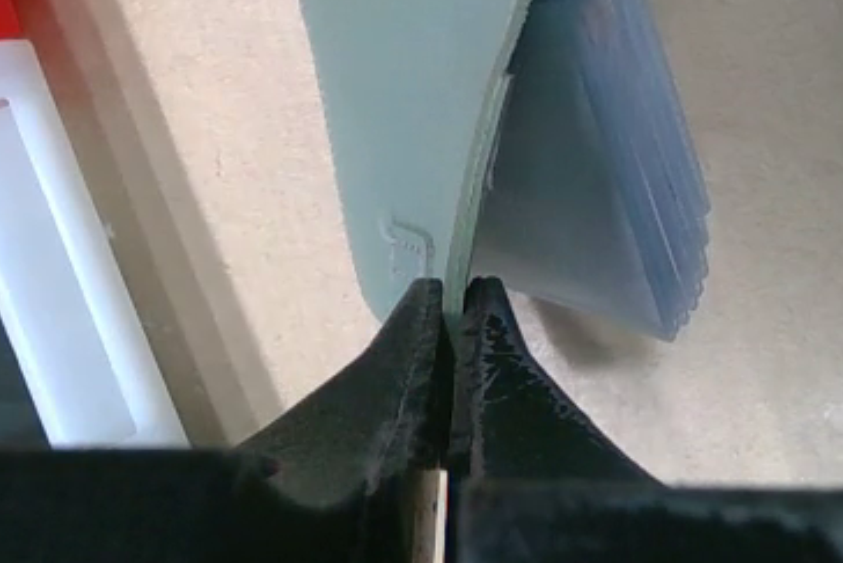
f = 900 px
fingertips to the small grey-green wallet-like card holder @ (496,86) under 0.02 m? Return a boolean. False
